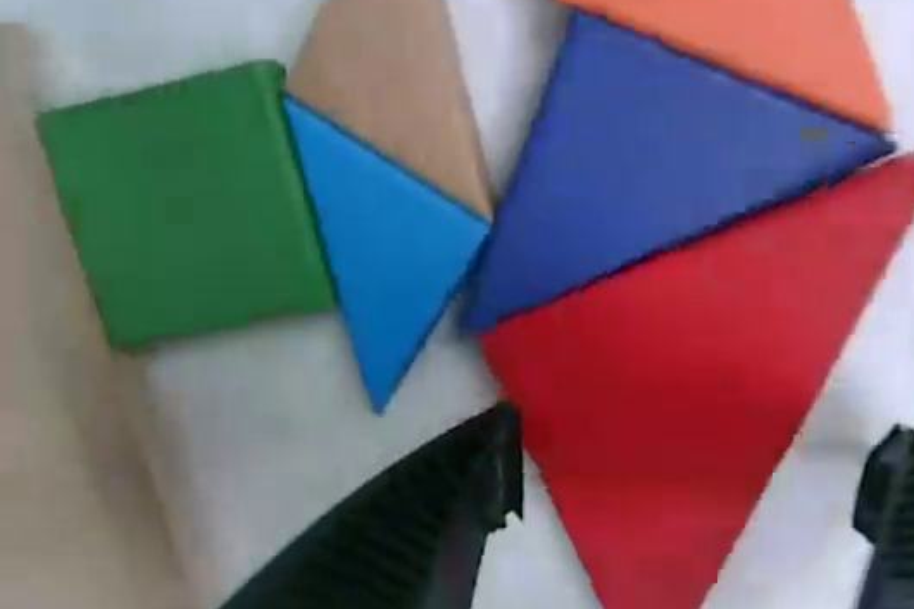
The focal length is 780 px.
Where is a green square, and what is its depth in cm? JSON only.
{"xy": [181, 206], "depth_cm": 12.2}
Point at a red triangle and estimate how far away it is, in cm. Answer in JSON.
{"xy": [688, 411], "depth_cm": 12.3}
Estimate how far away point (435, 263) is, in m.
0.121
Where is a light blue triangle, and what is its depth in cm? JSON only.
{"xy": [388, 249], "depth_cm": 12.1}
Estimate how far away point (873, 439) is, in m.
0.129
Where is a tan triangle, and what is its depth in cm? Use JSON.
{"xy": [395, 64], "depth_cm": 11.3}
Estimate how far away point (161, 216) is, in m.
0.123
